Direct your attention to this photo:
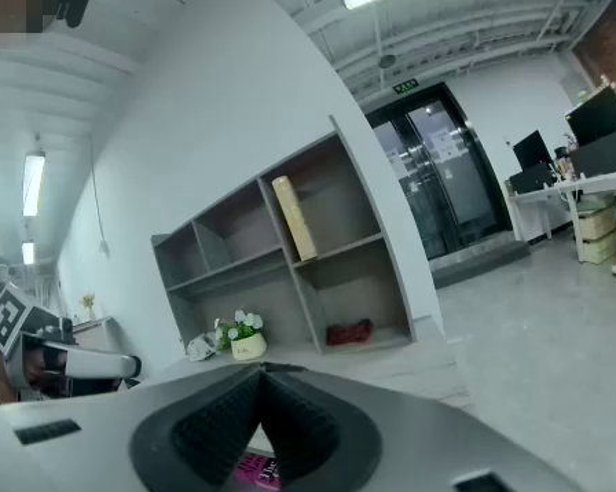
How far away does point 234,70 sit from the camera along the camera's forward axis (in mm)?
739

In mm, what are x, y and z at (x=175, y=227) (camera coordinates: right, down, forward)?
(-670, -104, 917)

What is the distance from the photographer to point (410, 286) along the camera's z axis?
613 millimetres

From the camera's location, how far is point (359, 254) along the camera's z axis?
65.0cm

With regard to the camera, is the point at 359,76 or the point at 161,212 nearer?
the point at 161,212

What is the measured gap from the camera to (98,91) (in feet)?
3.252

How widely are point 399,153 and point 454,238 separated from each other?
148.7 cm

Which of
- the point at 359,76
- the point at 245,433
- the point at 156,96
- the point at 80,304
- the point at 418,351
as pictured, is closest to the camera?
the point at 245,433

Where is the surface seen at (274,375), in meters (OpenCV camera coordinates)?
(-0.014, 0.064, 0.091)

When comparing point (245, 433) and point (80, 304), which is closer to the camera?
point (245, 433)

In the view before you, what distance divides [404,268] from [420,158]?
306.4 centimetres

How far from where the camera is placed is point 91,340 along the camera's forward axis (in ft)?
4.101

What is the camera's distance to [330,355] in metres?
0.557

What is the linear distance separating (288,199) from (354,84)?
2835 mm

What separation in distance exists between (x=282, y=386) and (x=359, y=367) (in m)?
0.459

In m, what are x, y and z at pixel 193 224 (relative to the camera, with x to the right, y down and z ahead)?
(-0.421, -0.085, 0.690)

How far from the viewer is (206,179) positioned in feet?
2.710

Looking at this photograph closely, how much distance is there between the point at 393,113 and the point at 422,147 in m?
0.689

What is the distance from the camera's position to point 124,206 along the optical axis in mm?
1096

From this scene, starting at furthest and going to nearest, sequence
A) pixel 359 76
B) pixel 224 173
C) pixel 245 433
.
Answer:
pixel 359 76, pixel 224 173, pixel 245 433

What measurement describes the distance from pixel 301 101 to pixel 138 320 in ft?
5.636

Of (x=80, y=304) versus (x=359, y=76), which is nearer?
(x=80, y=304)

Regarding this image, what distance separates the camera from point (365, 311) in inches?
25.71
